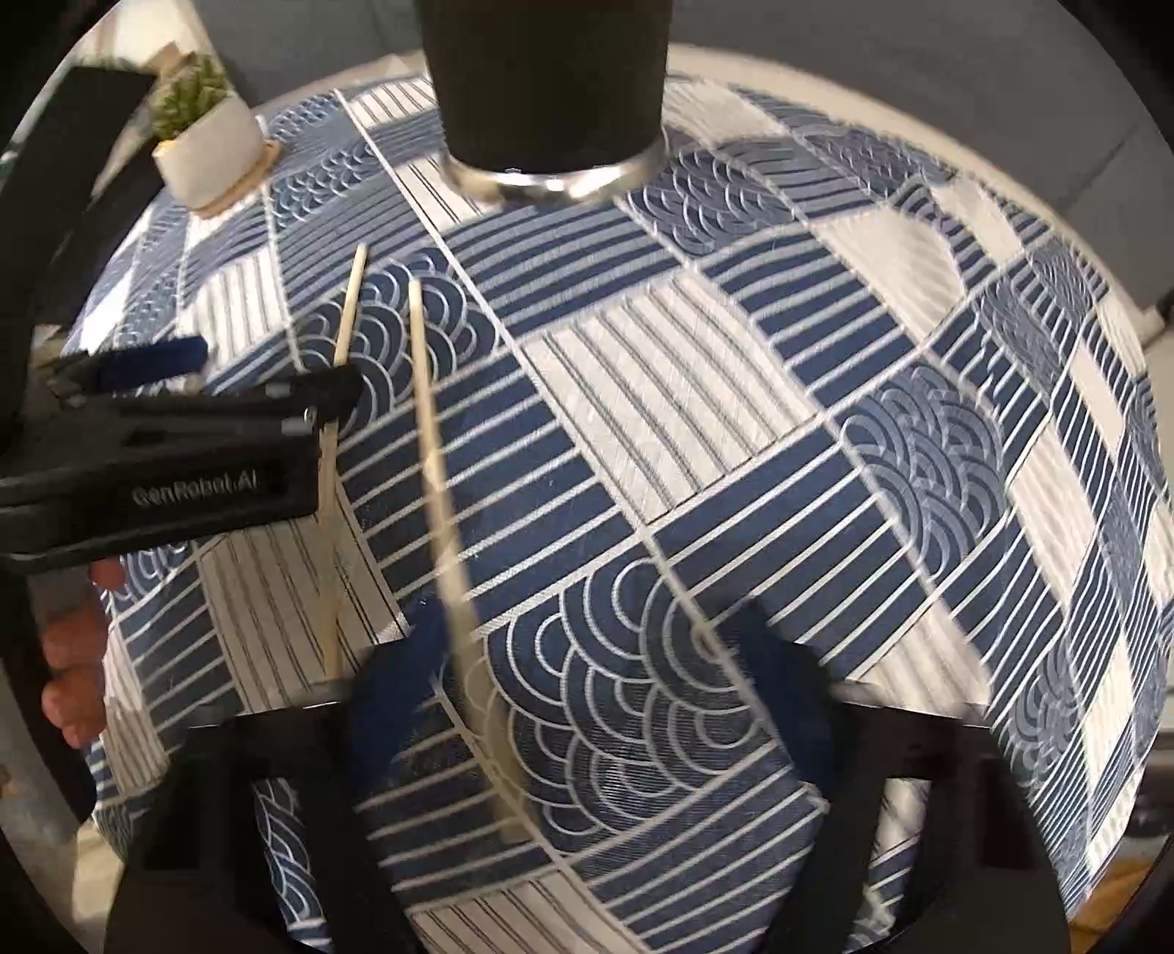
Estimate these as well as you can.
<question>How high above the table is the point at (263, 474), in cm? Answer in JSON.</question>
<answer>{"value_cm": 5.3}</answer>
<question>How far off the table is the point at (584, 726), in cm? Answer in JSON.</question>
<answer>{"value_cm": 0.0}</answer>
